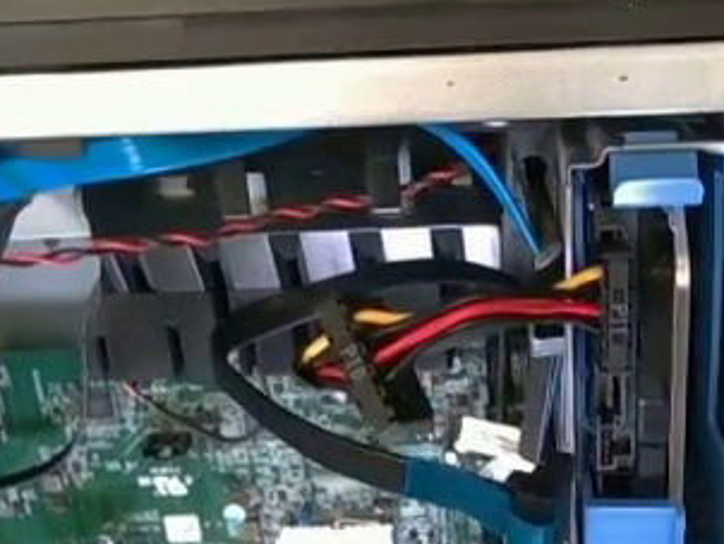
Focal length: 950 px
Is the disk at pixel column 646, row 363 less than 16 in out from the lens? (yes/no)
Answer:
yes
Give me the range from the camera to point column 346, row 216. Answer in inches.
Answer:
Around 9.3 in.
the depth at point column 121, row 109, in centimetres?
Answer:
The depth is 16.8 cm.
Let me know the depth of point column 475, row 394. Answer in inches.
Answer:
That's 13.2 in.
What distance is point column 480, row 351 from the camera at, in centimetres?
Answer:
Depth: 33.2 cm.
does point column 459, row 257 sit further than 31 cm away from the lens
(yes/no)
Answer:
no
